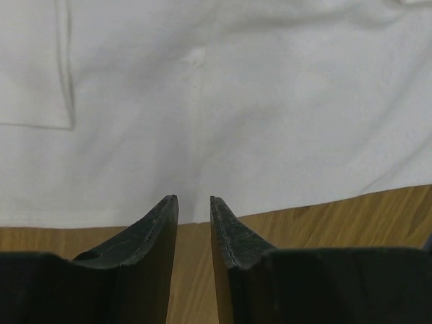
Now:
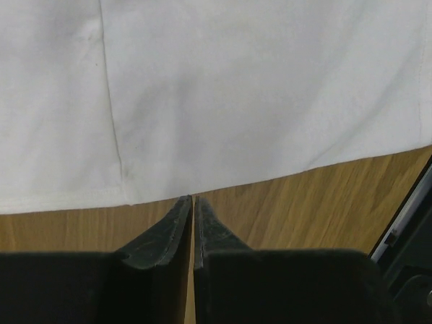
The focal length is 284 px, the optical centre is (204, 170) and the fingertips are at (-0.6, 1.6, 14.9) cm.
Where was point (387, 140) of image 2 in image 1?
[429, 173]
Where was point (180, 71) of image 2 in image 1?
[267, 99]
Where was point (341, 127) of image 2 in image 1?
[394, 158]
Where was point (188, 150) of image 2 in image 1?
[260, 171]
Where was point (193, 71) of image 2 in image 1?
[277, 100]
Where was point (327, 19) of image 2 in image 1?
[396, 66]
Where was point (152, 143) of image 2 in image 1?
[229, 163]
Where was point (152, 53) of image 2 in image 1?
[245, 82]
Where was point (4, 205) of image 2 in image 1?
[67, 219]
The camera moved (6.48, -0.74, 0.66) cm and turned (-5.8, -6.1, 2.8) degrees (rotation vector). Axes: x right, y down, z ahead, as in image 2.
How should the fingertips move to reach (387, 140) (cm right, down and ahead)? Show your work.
Match in image 1: (429, 173)
Lens distortion: small
With the camera's turn undone = (429, 173) rotated by (5.8, 6.1, -2.8) degrees = (484, 130)
Disparity in x = 484 − 387 = 97 px
Pixels from centre = 484 − 204 = 280 px
Depth = (focal length × move right − pixels from centre × move ahead) ÷ disparity = (284 × 6.48 − 280 × 0.66) ÷ 97 = (1840.32 − 184.8) ÷ 97 = 1655.52 ÷ 97 = 17.1 cm
Right of the camera ≈ 11.2 cm
Down from the camera ≈ -1.8 cm
From the fingertips = (right, down, depth) − fingertips = (11.2, -1.8, 17.1) − (-0.6, 1.6, 14.9) = (11.8, -3.4, 2.2) cm
Between the fingers? no
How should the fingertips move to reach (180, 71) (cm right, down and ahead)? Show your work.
Match in image 1: (267, 99)
Lens distortion: small
With the camera's turn undone = (267, 99) rotated by (5.8, 6.1, -2.8) degrees = (298, 61)
Disparity in x = 298 − 180 = 118 px
Pixels from centre = 298 − 204 = 94 px
Depth = (focal length × move right − pixels from centre × move ahead) ÷ disparity = (284 × 6.48 − 94 × 0.66) ÷ 118 = (1840.32 − 62.04) ÷ 118 = 1778.28 ÷ 118 = 15.1 cm
Right of the camera = (x − centre x) × depth ÷ focal length = (180 − 204) × 15.1 ÷ 284 = -1.3 cm
Down from the camera = (y − centre y) × depth ÷ focal length = (71 − 170) × 15.1 ÷ 284 = -5.3 cm
From the fingertips = (right, down, depth) − fingertips = (-1.3, -5.3, 15.1) − (-0.6, 1.6, 14.9) = (-0.7, -6.9, 0.2) cm
Between the fingers? no
